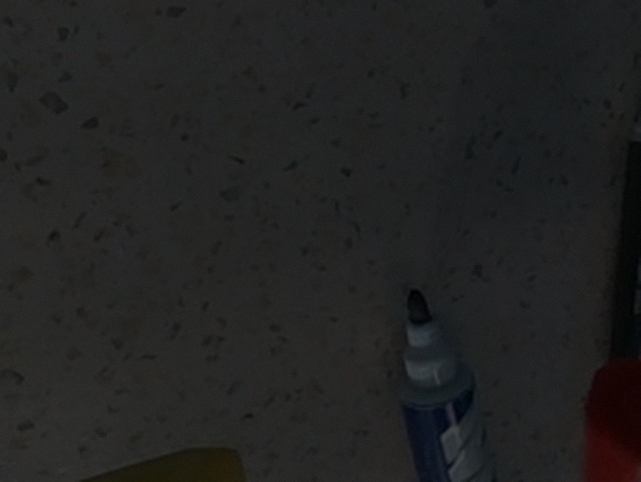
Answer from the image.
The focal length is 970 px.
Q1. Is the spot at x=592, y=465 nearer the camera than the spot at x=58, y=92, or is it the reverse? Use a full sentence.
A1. Looking at the spot at x=592, y=465 and the spot at x=58, y=92, what sits nearer the lens is the spot at x=592, y=465.

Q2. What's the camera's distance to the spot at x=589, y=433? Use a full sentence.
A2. The spot at x=589, y=433 is at a depth of 0.097 metres.

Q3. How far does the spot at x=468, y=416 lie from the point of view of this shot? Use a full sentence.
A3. As far as I can tell, the spot at x=468, y=416 is 0.230 metres from the camera.

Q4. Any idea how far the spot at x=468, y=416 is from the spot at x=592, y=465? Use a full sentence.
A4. The distance of the spot at x=468, y=416 from the spot at x=592, y=465 is about 0.133 metres.

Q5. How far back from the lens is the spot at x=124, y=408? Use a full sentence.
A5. The camera sees the spot at x=124, y=408 at a depth of 0.208 metres.

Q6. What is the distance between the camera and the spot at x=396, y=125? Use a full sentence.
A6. In camera coordinates, the spot at x=396, y=125 has a depth of 0.222 metres.

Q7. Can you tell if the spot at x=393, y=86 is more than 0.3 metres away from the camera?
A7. no

